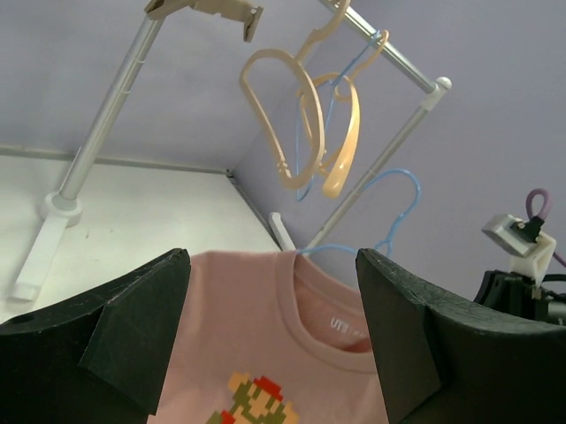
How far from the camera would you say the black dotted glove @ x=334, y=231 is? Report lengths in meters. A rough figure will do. I don't see any black dotted glove in this image.
